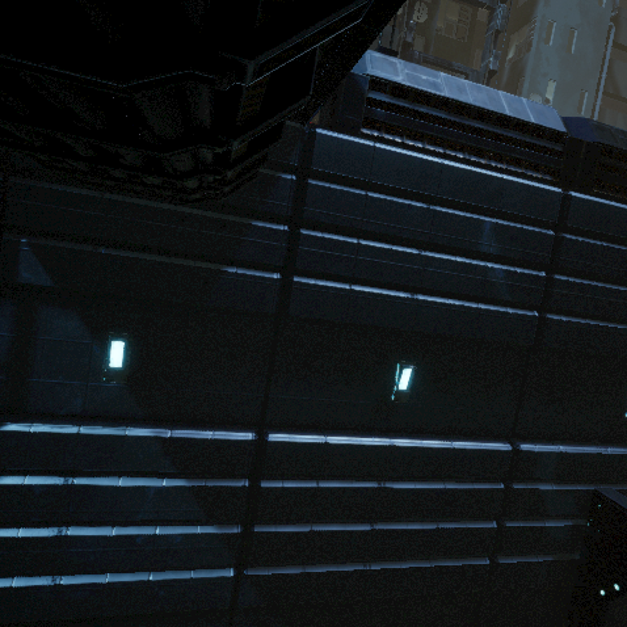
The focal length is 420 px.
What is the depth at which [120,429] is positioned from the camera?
25.8 feet

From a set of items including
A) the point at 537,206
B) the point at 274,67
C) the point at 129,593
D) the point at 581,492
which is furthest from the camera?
the point at 581,492

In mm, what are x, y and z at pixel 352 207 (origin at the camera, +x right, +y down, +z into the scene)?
(763, -2073, 8044)

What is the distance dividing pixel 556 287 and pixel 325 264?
18.1 ft

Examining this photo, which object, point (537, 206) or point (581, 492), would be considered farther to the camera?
point (581, 492)

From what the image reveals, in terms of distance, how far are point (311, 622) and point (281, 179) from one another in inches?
371

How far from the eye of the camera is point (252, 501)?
29.0 ft

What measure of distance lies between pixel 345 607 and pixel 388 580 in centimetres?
115

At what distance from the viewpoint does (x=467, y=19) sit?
22191 millimetres

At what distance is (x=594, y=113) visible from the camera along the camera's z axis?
2334 cm

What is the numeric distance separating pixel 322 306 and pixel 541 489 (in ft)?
23.6

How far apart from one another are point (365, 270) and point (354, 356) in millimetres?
1811

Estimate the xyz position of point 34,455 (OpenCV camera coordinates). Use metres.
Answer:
(-4.77, 2.41, 7.56)

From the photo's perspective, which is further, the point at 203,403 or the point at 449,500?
the point at 449,500

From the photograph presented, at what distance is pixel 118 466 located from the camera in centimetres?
790

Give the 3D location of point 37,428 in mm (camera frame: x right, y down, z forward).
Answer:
(-4719, 1942, 7522)

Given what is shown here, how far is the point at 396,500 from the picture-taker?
9351mm

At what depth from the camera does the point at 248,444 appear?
8.37m

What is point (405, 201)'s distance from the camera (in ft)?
27.2

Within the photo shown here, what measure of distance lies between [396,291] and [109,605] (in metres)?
8.04

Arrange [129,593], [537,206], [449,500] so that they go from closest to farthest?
[129,593]
[537,206]
[449,500]

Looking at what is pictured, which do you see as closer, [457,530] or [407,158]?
[407,158]

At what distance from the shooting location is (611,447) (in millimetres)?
10723
